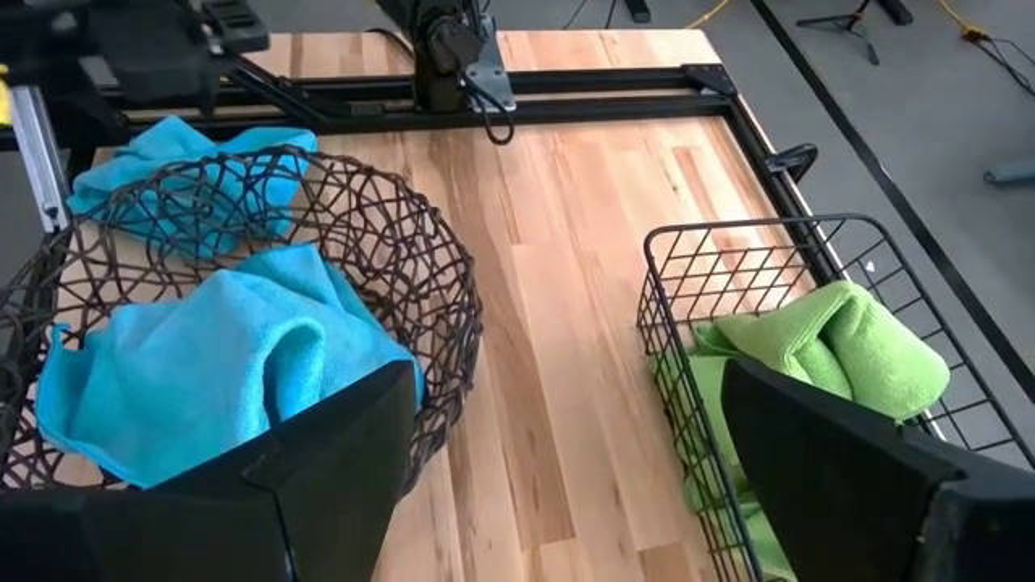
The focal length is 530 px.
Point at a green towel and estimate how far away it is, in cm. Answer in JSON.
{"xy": [832, 340], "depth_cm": 33.4}
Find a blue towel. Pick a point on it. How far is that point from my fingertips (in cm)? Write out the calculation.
Where the fingertips would meet: at (579, 382), depth ~ 10.9 cm
Blue towel: at (170, 143), depth ~ 50.8 cm
Forward = object depth - fingertip depth = 50.8 - 10.9 = 39.9 cm
Right of the fingertips ~ -36.1 cm
Down from the fingertips ~ -16.5 cm
Distance = sqrt(forward**2 + right**2 + down**2) = sqrt(39.9**2 + (-36.1)**2 + (-16.5)**2) = 56.3 cm
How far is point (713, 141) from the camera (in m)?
0.668
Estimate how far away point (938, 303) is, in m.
1.749
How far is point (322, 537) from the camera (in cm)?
6.7
